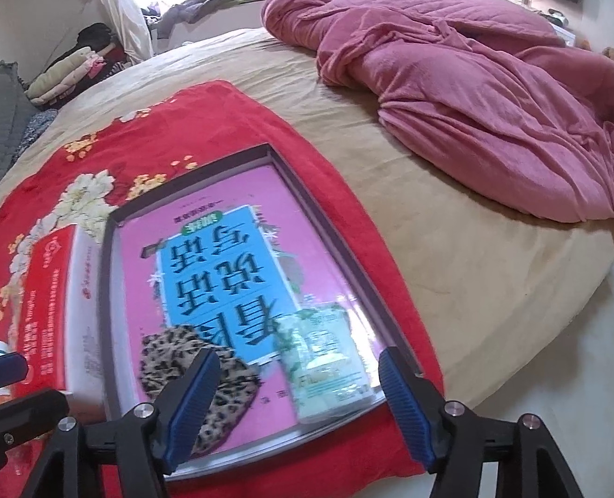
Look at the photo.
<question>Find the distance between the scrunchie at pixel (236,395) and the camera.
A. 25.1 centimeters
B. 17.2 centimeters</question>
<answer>B</answer>
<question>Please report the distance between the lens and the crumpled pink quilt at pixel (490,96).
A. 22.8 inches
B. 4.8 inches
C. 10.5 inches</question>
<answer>C</answer>
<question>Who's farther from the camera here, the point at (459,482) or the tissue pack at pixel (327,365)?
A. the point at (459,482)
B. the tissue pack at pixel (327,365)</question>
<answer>B</answer>
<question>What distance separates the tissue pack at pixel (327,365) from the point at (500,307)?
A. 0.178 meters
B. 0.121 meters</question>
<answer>A</answer>
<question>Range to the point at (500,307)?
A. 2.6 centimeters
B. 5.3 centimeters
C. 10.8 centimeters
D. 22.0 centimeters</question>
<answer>D</answer>
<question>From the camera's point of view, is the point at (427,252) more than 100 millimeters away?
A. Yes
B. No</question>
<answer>A</answer>
